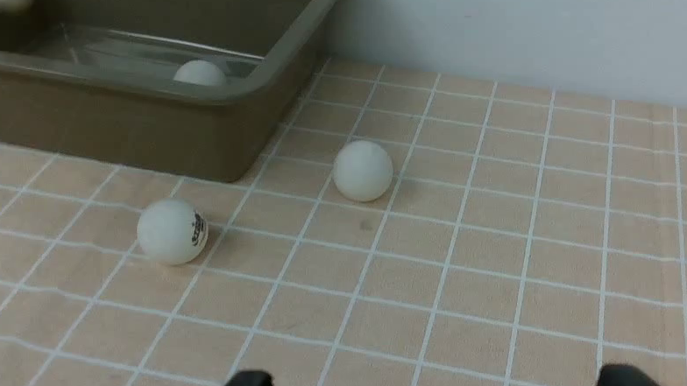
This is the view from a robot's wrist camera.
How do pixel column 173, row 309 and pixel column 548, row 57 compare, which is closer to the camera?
Pixel column 173, row 309.
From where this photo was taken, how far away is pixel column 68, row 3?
Approx. 717 mm.
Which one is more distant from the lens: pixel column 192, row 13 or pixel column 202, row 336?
Pixel column 192, row 13.
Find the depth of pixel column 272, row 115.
Approx. 564 mm.
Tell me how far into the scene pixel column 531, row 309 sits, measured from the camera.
Approx. 456 mm.
